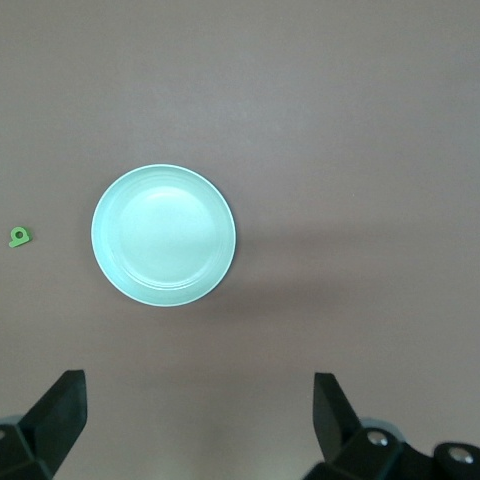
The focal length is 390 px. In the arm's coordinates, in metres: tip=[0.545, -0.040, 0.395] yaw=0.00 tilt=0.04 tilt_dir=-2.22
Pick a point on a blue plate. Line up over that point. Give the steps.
Blue plate: at (163, 229)
Going straight down, the gripper lands at: (226, 243)
Error right in the picture ≈ -0.090 m
Error up in the picture ≈ 0.018 m
Picture right, in the arm's axes = (cos(yaw), sin(yaw)) = (cos(0.00), sin(0.00)) = (1.000, 0.000)
Picture up, in the arm's axes = (-sin(yaw), cos(yaw)) = (0.000, 1.000)
Move = error right · picture right + error up · picture up = -0.090 · (1.000, 0.000) + 0.018 · (0.000, 1.000) = (-0.090, 0.018) m
New position = tip + move = (0.545, -0.040) + (-0.090, 0.018) = (0.455, -0.022) m
Distance to move = √((-0.090)² + 0.018²) = 0.092 m
Lined up already (within 0.02 m)? 0.092 ≥ 0.02, so no
